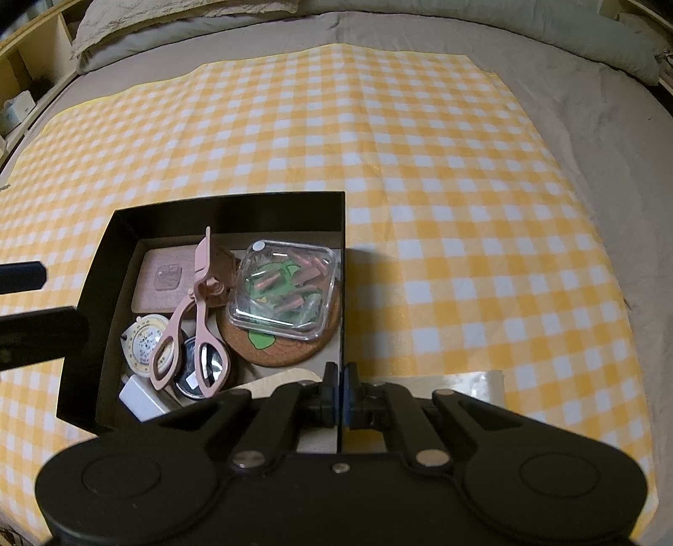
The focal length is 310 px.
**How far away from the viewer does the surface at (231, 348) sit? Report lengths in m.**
0.220 m

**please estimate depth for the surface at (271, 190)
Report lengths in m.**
0.294 m

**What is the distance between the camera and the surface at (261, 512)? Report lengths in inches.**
1.6 in

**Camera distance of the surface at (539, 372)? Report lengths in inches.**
8.3 in

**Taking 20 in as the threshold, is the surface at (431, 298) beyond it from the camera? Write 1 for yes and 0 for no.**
0

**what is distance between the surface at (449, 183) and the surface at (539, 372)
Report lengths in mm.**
204 mm

